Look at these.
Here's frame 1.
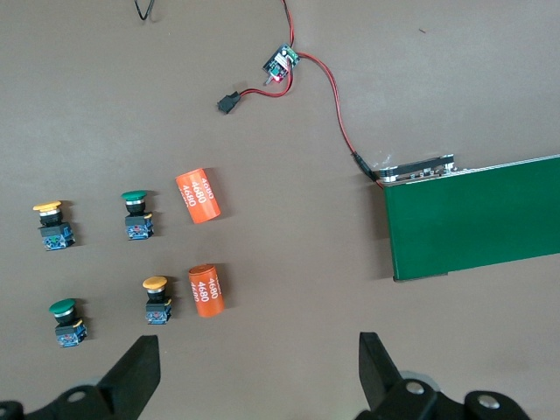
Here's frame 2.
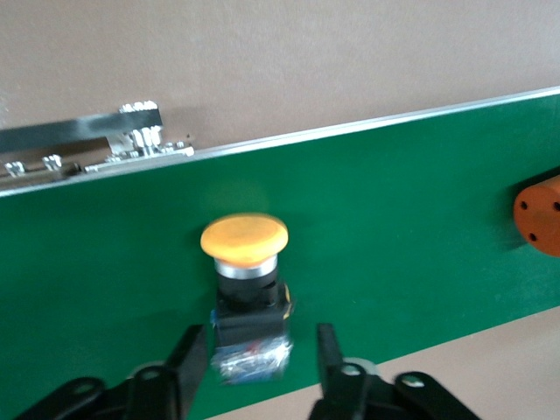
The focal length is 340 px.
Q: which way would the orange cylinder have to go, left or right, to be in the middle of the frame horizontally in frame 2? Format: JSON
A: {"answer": "left"}
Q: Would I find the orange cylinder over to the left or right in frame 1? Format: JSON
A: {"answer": "left"}
